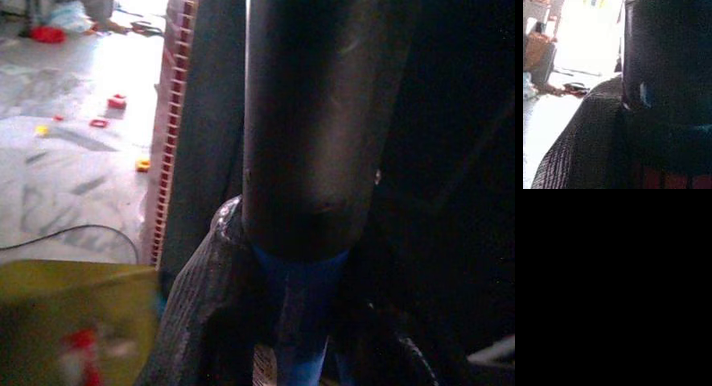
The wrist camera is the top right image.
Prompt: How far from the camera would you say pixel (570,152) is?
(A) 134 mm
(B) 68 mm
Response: (B)

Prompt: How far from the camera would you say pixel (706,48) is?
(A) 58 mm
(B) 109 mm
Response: (A)

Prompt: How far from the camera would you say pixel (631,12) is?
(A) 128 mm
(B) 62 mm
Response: (B)

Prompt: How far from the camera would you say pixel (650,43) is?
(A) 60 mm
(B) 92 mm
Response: (A)

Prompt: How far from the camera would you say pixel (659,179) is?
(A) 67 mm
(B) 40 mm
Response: (A)

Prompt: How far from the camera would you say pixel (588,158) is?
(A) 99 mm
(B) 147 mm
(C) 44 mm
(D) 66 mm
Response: (D)

